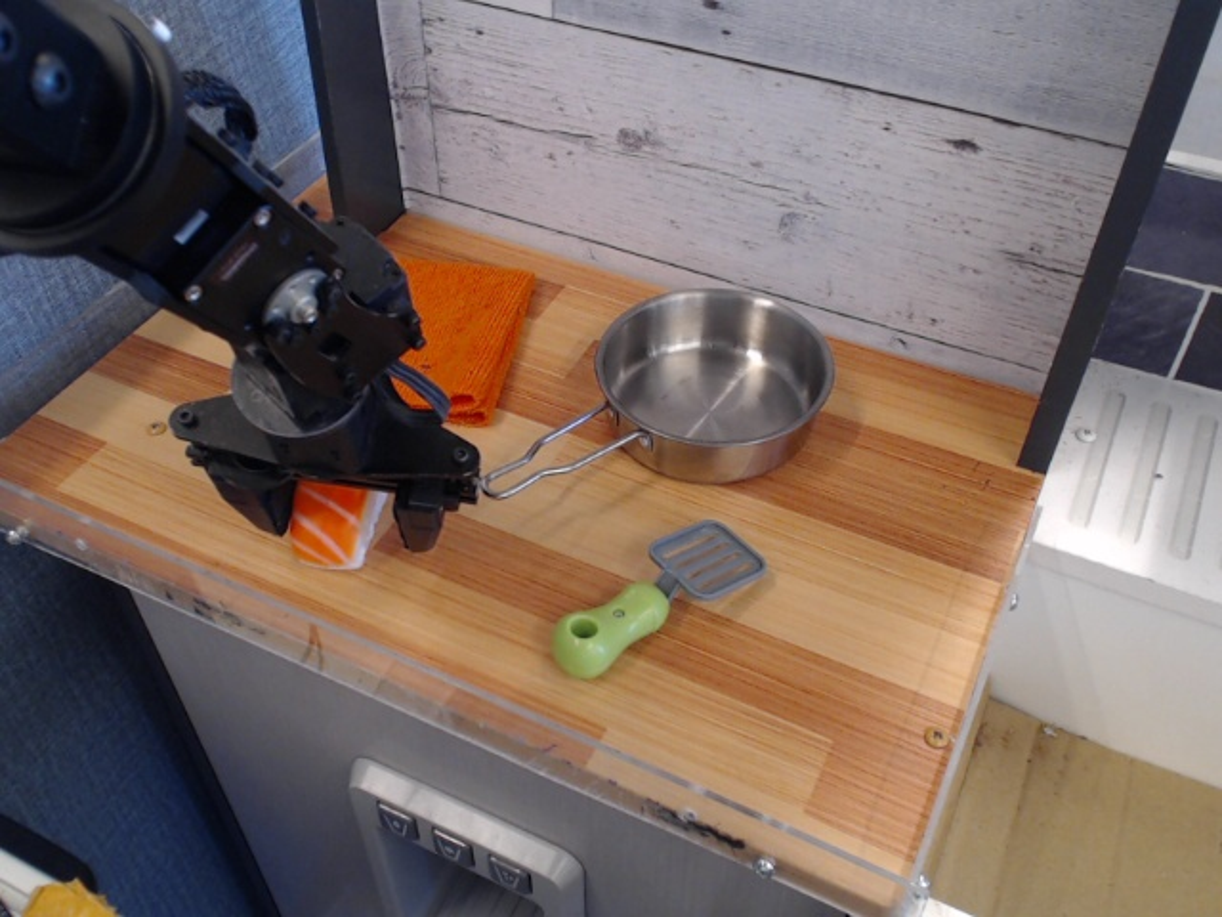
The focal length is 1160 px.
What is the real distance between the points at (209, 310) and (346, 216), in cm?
7.9
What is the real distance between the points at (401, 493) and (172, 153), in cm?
20.0
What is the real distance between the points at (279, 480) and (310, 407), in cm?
10.8
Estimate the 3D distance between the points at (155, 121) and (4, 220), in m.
0.031
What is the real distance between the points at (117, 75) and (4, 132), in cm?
2.6
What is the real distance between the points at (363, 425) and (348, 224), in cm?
7.4
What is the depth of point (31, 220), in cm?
19.9
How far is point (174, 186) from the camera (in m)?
0.228
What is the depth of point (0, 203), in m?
0.198
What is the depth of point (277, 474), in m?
0.401
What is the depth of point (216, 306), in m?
0.255
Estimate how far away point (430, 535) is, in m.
0.410
